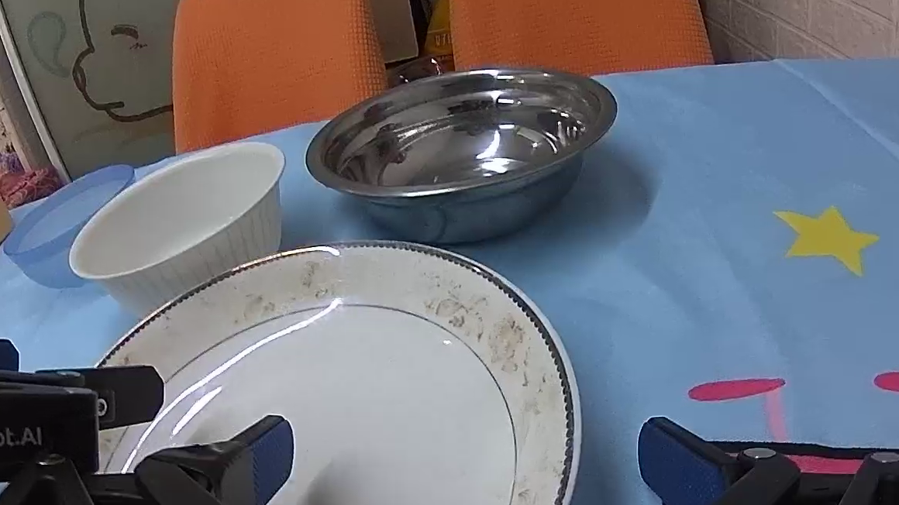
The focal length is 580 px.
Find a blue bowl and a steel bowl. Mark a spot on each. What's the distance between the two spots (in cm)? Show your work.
Blue bowl: at (49, 251), depth ≈ 25.6 cm
Steel bowl: at (463, 156), depth ≈ 29.0 cm
Offset across the image ≈ 23.1 cm
Depth offset = 29.0 − 25.6 = 3.4 cm
Distance = √(offset across the image² + depth offset²) = √(23.1² + 3.4²) = 23.3 cm
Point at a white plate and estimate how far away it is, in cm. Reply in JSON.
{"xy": [424, 387], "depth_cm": 18.0}
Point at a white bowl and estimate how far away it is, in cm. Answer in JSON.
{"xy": [136, 240], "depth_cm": 26.9}
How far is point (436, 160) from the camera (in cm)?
29.3
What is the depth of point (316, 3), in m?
0.730
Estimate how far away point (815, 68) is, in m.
0.358
